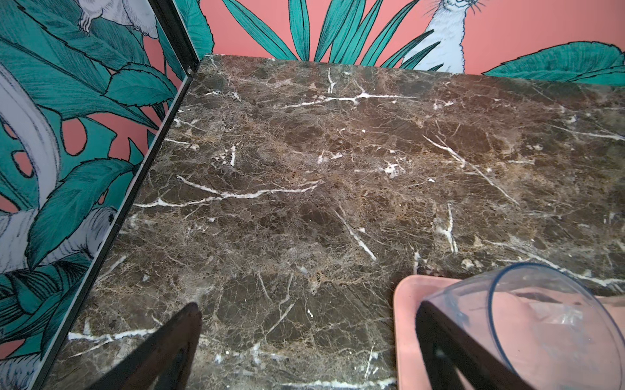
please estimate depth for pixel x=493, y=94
434 millimeters
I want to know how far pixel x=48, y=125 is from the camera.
272 millimeters
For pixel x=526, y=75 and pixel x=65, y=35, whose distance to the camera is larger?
Pixel x=526, y=75
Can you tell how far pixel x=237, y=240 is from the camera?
313 millimeters
